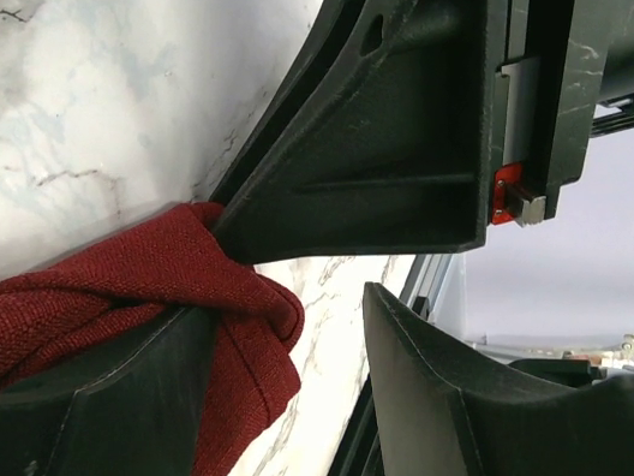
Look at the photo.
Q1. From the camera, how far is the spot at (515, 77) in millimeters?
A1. About 108 mm.

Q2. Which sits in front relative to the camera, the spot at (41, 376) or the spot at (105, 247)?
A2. The spot at (41, 376).

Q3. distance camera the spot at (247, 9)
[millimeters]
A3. About 171 mm.

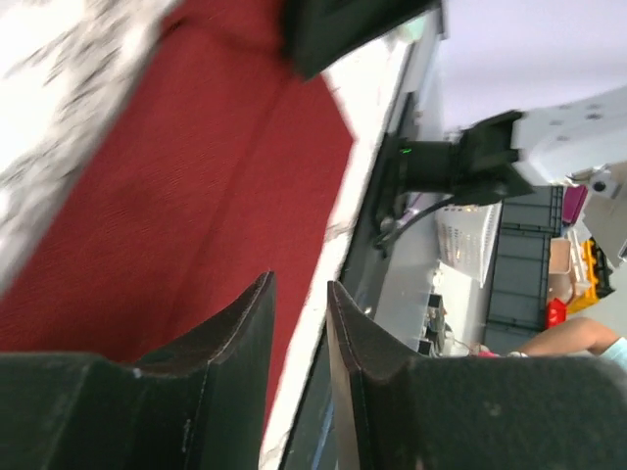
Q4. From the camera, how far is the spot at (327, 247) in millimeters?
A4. About 317 mm.

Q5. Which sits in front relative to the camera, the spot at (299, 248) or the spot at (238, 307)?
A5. The spot at (238, 307).

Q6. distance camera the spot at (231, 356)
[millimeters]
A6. About 74 mm.

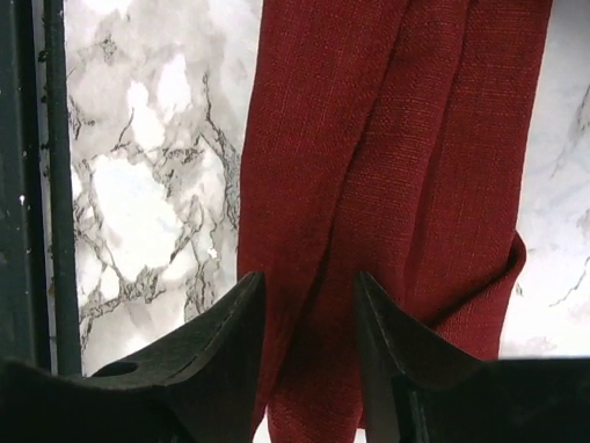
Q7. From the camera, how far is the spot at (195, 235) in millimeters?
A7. About 205 mm.

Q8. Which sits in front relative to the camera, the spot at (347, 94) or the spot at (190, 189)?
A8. The spot at (347, 94).

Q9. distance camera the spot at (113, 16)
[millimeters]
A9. About 184 mm.

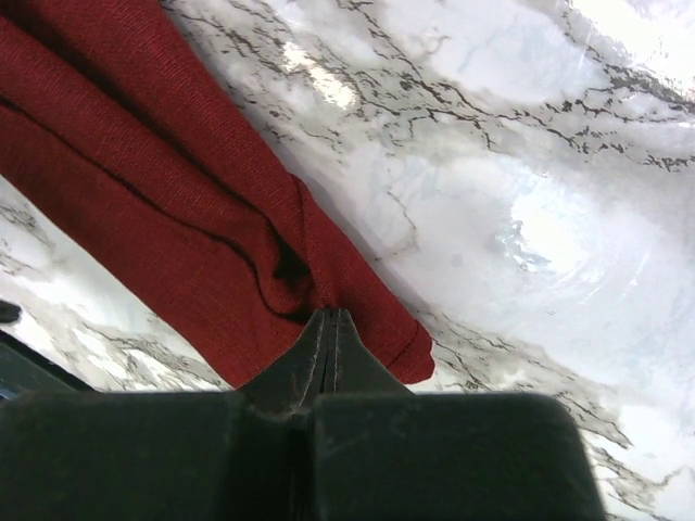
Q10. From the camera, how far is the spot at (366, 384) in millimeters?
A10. About 83 mm.

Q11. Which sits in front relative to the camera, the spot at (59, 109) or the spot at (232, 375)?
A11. The spot at (59, 109).

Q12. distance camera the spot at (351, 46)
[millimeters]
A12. About 124 mm.

